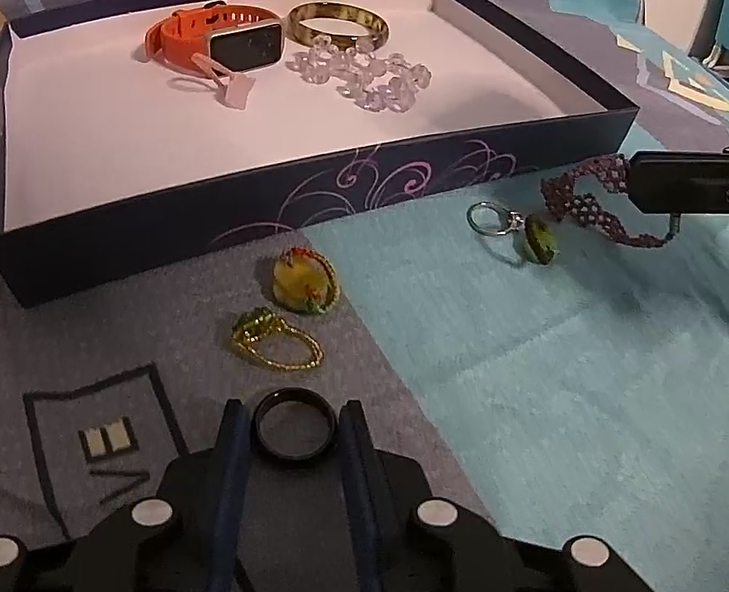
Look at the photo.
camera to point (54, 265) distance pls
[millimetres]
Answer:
127 millimetres
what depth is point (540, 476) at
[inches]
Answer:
5.3 inches
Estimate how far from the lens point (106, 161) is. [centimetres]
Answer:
17.7 centimetres
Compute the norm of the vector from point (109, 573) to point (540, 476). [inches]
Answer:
4.6 inches
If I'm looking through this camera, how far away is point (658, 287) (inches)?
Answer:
7.7 inches
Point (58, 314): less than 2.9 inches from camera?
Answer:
no
